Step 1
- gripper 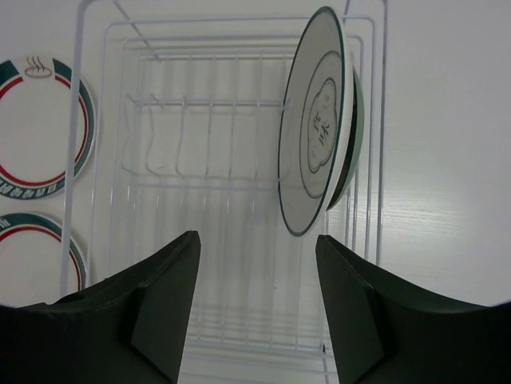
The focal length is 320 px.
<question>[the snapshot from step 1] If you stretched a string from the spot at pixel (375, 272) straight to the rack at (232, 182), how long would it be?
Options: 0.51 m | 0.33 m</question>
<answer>0.33 m</answer>
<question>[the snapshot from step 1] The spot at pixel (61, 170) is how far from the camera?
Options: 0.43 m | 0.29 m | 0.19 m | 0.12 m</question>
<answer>0.43 m</answer>
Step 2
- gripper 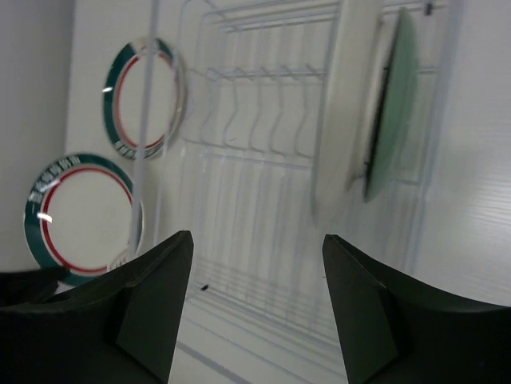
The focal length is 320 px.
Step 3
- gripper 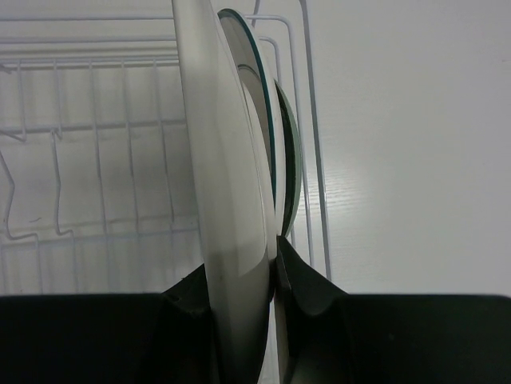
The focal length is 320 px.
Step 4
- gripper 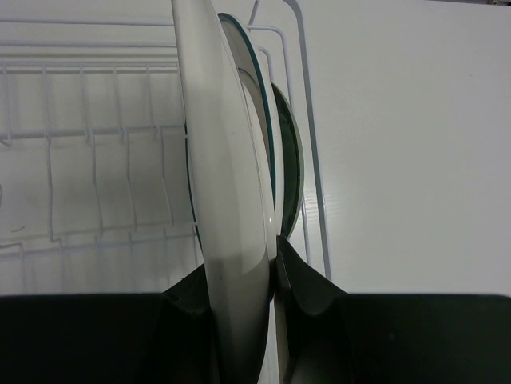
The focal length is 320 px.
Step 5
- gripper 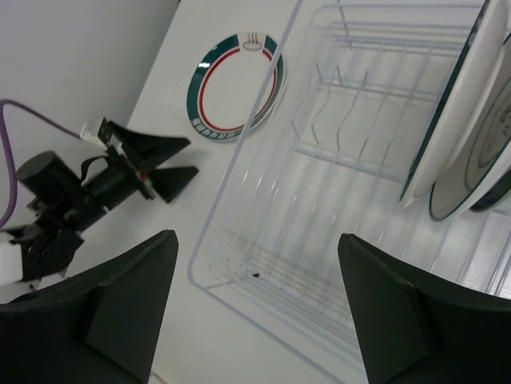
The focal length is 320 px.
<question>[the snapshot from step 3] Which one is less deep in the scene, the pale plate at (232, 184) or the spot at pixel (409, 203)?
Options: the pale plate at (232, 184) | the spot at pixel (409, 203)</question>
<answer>the pale plate at (232, 184)</answer>
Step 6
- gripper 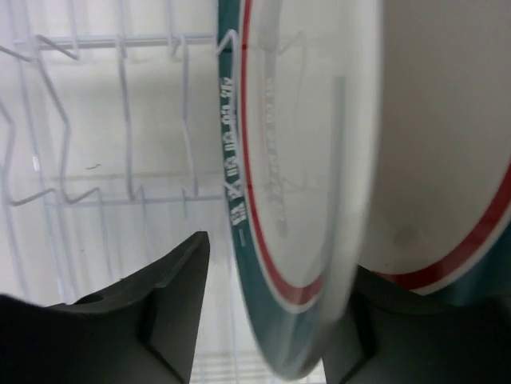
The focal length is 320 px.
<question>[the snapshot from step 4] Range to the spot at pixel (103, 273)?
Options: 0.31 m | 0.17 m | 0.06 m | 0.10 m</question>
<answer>0.31 m</answer>
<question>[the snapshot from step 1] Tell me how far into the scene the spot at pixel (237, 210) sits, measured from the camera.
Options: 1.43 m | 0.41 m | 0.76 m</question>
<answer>0.41 m</answer>
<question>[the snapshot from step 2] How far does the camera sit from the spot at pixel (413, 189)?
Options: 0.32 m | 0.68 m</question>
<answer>0.32 m</answer>
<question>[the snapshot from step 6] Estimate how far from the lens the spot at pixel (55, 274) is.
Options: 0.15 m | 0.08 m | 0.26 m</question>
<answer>0.26 m</answer>
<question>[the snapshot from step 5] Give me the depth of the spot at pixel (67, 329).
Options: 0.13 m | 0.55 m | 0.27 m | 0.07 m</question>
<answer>0.07 m</answer>
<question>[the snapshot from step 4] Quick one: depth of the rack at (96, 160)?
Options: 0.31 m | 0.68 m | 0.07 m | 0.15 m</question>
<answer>0.31 m</answer>
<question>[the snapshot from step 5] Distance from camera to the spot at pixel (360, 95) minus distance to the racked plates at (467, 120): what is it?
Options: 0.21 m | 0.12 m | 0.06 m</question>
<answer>0.21 m</answer>
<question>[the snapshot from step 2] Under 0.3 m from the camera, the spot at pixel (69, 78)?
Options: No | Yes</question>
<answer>No</answer>
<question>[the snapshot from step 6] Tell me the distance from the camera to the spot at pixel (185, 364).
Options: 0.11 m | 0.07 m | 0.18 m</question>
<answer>0.11 m</answer>
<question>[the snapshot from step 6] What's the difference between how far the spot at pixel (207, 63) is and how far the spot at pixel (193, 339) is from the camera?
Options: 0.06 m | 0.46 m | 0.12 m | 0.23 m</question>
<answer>0.12 m</answer>
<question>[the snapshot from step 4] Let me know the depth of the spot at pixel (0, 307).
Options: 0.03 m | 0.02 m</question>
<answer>0.03 m</answer>
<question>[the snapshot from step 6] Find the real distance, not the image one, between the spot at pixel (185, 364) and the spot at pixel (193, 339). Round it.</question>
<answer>0.01 m.</answer>
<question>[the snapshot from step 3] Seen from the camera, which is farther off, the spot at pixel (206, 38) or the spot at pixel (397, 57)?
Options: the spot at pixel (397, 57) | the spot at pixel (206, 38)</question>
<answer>the spot at pixel (397, 57)</answer>
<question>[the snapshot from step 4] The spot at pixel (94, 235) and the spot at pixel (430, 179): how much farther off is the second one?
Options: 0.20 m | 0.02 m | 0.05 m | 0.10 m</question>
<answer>0.10 m</answer>
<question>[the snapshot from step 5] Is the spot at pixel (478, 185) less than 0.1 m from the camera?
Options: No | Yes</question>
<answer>No</answer>
